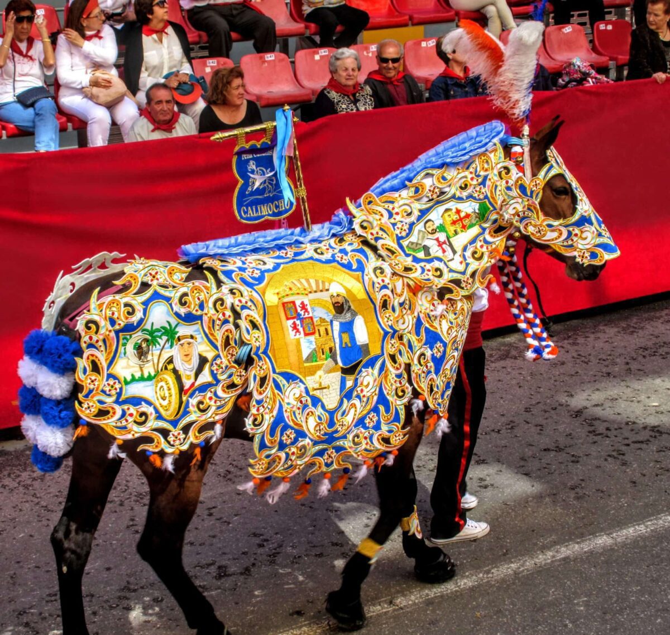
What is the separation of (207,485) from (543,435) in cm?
208

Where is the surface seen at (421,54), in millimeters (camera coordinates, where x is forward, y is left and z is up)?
(10469, -970, 2960)

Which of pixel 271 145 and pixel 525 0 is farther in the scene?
pixel 525 0

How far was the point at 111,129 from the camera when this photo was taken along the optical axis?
9.12m

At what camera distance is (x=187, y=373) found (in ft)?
10.8

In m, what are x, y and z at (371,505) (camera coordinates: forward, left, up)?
(4.97, -0.20, -1.01)

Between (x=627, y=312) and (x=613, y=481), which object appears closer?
(x=613, y=481)

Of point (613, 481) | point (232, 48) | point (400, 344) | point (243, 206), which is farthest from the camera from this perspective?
point (232, 48)

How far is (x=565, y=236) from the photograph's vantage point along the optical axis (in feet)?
13.2

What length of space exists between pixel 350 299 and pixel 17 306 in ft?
9.66

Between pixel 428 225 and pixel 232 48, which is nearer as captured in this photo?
pixel 428 225

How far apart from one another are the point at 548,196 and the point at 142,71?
207 inches

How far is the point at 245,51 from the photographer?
35.1 feet

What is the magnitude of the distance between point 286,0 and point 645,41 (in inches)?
163

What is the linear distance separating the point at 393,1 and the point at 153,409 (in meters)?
9.17

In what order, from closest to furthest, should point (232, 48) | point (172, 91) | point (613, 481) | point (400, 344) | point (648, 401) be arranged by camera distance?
1. point (400, 344)
2. point (613, 481)
3. point (648, 401)
4. point (172, 91)
5. point (232, 48)

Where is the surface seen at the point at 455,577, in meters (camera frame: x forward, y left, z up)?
(4.23, -0.55, -1.18)

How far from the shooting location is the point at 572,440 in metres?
5.68

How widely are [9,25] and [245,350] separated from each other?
5464 mm

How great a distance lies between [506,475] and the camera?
5270 millimetres

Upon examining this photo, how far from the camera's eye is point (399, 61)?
8164 mm

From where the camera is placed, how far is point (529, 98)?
4.02 meters

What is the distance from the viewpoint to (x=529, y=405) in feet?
20.5
